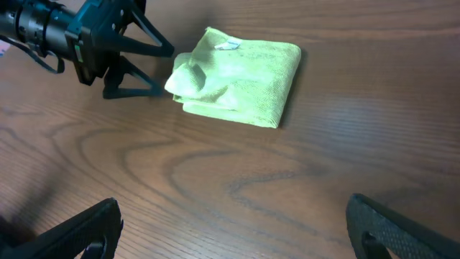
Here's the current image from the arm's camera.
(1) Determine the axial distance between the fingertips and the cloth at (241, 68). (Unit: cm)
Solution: 21.9 centimeters
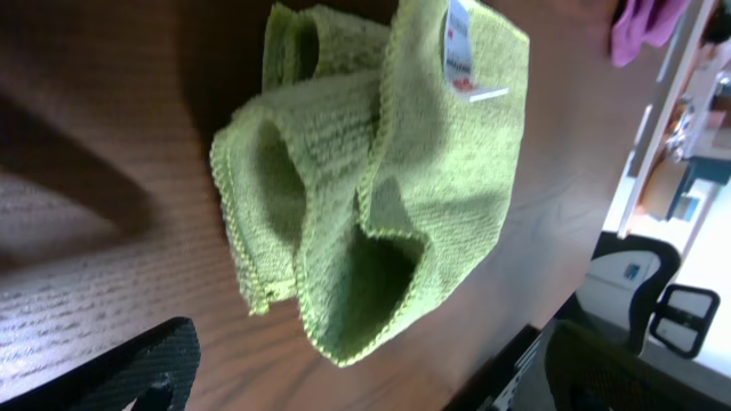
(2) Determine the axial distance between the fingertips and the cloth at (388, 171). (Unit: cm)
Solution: 2.8 centimeters
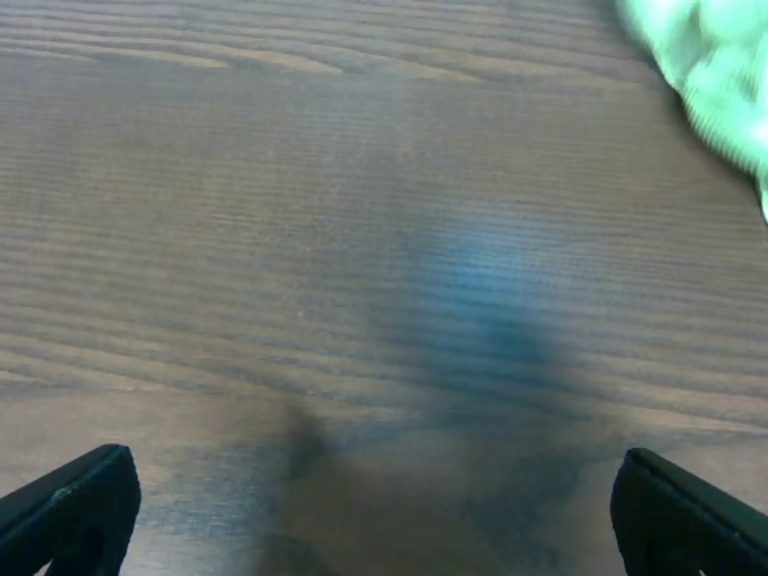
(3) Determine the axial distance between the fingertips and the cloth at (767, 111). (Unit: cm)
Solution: 19.4 centimeters
